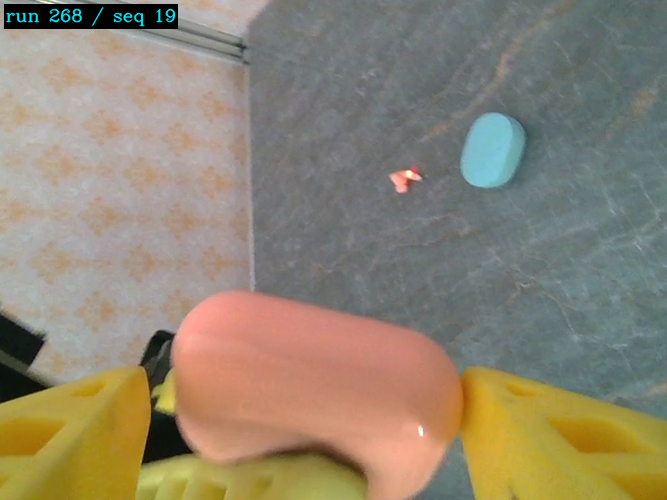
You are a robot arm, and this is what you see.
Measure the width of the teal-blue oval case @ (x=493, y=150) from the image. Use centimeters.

4.6

